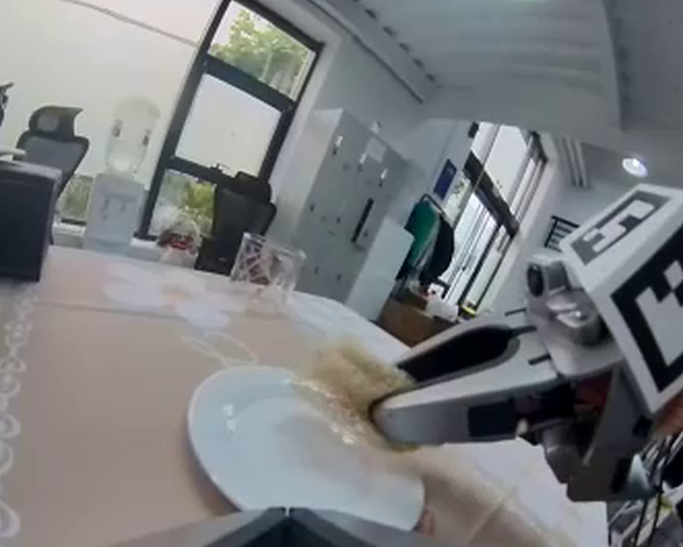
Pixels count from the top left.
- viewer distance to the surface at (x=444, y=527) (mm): 148
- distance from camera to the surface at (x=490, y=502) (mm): 194
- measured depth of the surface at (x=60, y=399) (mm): 111
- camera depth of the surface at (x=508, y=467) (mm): 266
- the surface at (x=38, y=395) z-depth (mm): 105
